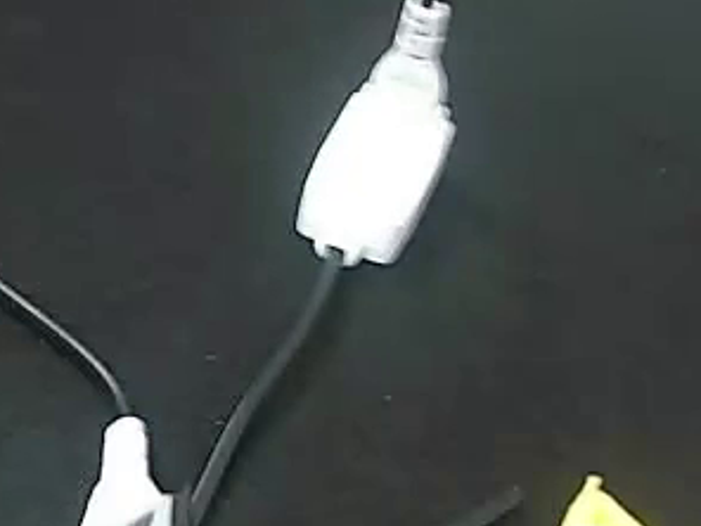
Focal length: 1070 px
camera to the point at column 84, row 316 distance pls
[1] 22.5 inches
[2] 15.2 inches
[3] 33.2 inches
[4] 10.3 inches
[4]
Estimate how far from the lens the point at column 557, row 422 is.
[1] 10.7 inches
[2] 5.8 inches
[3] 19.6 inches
[1]
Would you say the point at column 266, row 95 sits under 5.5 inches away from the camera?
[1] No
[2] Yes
[1]
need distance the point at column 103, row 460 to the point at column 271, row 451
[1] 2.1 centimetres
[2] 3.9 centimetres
[2]
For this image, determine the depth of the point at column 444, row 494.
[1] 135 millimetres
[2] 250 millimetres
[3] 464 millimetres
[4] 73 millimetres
[2]
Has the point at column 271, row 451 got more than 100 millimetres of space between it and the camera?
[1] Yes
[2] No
[1]
